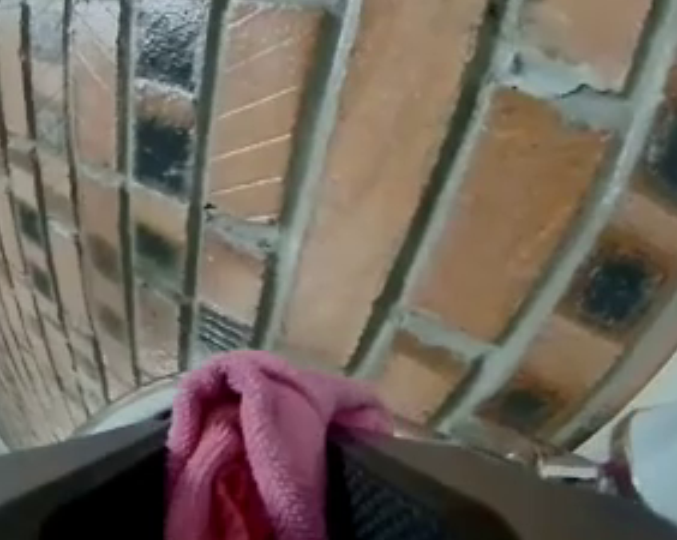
Is the separation between the surface at (354, 114) and the camera under 10cm? Answer: no
Tell me how far into the scene the surface at (387, 481) sits, measured from the camera. Answer: around 7.4cm
Can you tell how far the surface at (430, 97) is from the camera? Answer: around 13.8cm
Is the surface at (207, 349) farther from the camera than the surface at (303, 30), or is it the other way around? Answer: the surface at (207, 349)
Of the surface at (142, 303) and the surface at (445, 82), which has the smaller depth? Answer: the surface at (445, 82)
